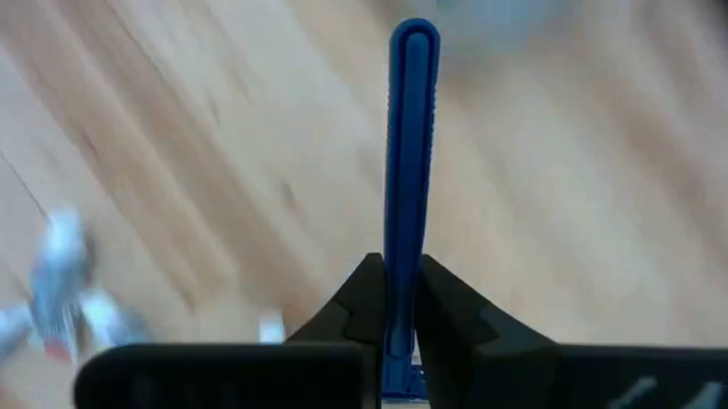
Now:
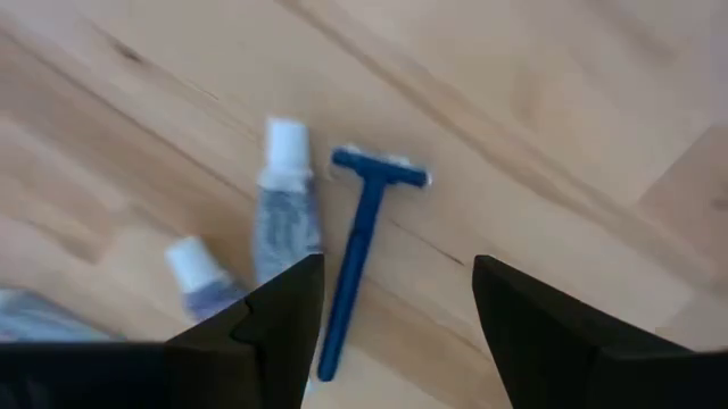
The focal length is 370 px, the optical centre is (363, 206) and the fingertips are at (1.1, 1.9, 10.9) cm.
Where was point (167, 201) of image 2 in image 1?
[266, 284]
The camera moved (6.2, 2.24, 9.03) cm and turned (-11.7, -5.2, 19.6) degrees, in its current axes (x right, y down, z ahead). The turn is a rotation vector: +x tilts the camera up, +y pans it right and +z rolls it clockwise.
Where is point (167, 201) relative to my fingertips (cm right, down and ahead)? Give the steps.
In image 1: (266, 284)
Lens distortion: small
With the camera's turn undone = (266, 284) rotated by (11.7, 5.2, -19.6) degrees = (321, 229)
Disparity in x = 321 - 167 = 154 px
Pixels from centre = 321 - 363 = -42 px
Depth = (focal length * move right - pixels from centre * move ahead) / disparity = (370 * 6.2 - (-42) * 9.03) / 154 = (2294 - (-379.26)) / 154 = 2673.26 / 154 = 17.4 cm
Right of the camera = (x - centre x) * depth / focal length = (167 - 363) * 17.4 / 370 = -9.2 cm
Down from the camera = (y - centre y) * depth / focal length = (201 - 206) * 17.4 / 370 = -0.2 cm
Offset = (right, down, depth) - fingertips = (-9.2, -0.2, 17.4) - (1.1, 1.9, 10.9) = (-10.3, -2.1, 6.5) cm
Between the fingers? no
